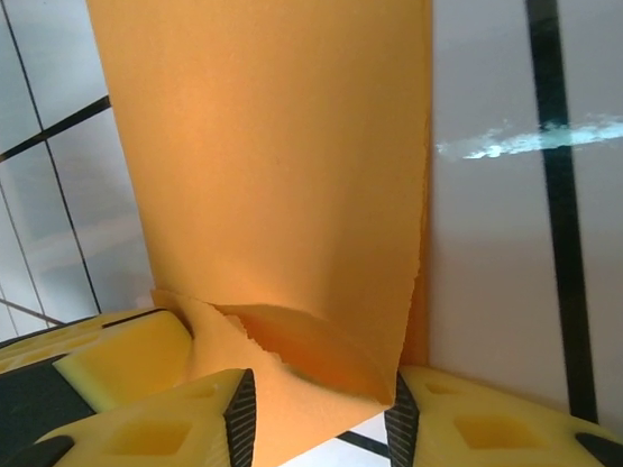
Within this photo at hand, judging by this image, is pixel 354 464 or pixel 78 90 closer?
pixel 354 464

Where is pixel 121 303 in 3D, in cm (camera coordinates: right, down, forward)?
(-8.1, 3.0, 18.9)

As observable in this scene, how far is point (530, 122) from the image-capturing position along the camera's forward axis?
64 mm

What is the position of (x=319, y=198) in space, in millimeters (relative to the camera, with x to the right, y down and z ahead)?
(2, -8, 95)

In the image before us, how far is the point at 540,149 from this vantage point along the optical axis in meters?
0.064

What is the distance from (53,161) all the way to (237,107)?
0.441 feet

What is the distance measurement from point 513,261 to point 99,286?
0.183 m

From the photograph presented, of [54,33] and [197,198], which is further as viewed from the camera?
[54,33]

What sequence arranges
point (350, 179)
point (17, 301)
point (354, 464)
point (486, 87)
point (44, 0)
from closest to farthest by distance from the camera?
point (486, 87) < point (350, 179) < point (354, 464) < point (44, 0) < point (17, 301)

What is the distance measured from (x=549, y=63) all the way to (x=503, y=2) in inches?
0.43

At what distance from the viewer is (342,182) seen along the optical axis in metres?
0.089

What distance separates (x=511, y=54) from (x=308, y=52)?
0.125ft

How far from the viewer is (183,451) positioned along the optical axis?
0.061 meters

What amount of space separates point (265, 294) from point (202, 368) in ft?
0.152

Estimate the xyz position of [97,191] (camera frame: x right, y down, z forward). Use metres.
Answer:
(-0.084, -0.016, 0.172)

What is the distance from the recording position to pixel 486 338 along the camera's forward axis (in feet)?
0.259

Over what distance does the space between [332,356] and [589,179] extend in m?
0.064

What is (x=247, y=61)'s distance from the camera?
97 millimetres

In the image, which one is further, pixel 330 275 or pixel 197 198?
pixel 197 198

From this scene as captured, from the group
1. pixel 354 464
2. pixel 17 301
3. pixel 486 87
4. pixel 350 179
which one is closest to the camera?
pixel 486 87

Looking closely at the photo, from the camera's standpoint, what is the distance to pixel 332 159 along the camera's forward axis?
0.089 metres

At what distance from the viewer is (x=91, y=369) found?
11.9cm

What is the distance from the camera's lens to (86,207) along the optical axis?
183 millimetres
